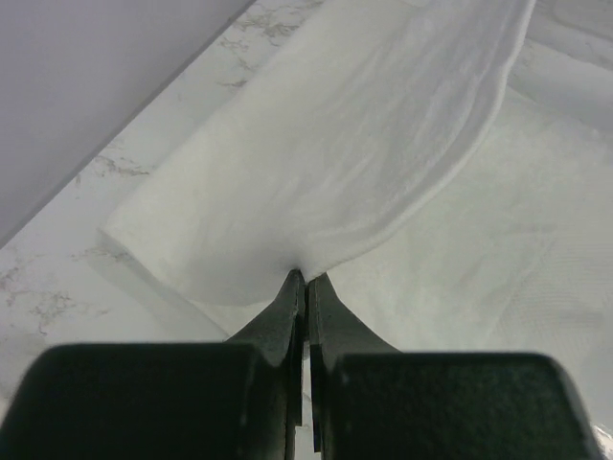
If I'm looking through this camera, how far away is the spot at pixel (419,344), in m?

Approximately 0.329 m

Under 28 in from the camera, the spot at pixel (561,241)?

Yes

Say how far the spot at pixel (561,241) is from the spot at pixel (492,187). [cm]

Approximately 8.2 cm

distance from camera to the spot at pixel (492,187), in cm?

Approximately 38.4 cm

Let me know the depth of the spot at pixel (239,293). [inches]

Approximately 13.7 in

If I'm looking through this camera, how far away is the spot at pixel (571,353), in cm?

Approximately 31.9 cm

